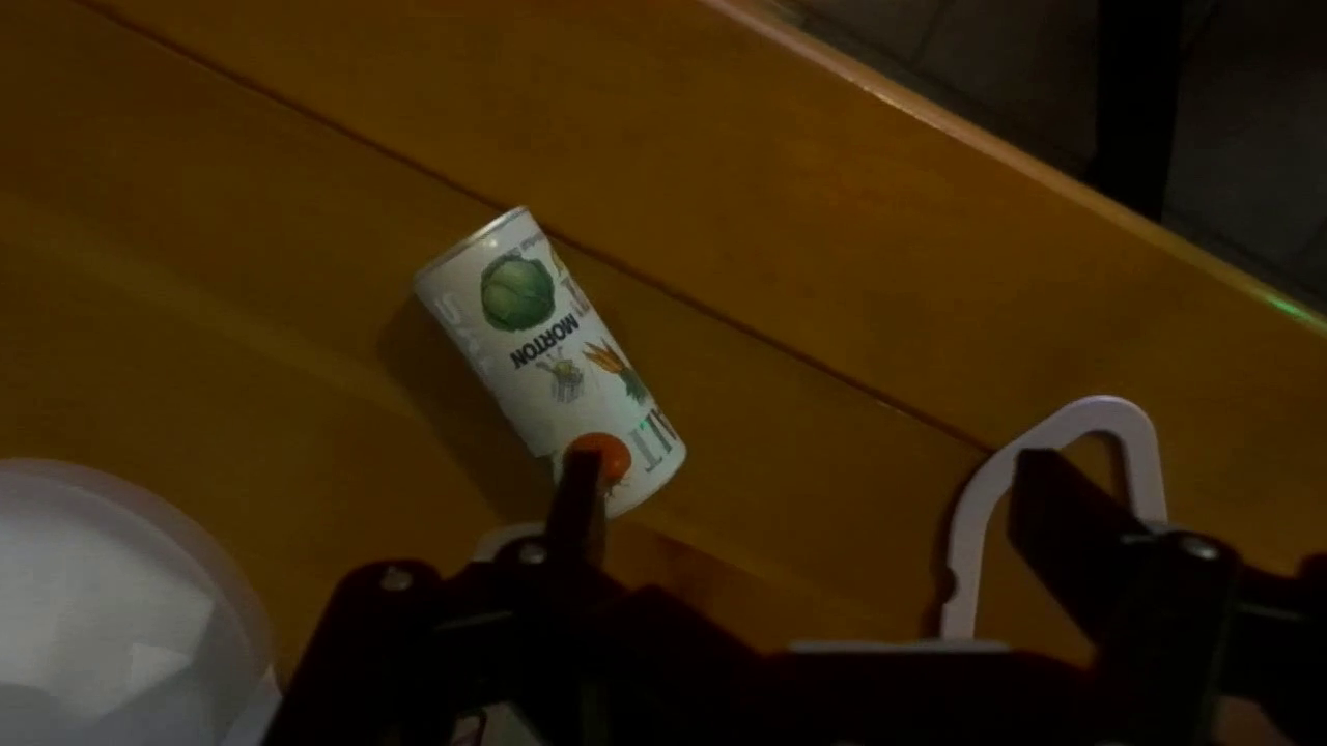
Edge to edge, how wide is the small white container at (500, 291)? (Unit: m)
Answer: 0.037 metres
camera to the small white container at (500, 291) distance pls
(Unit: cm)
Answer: 20.3 centimetres
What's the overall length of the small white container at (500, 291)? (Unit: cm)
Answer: 8.7 centimetres
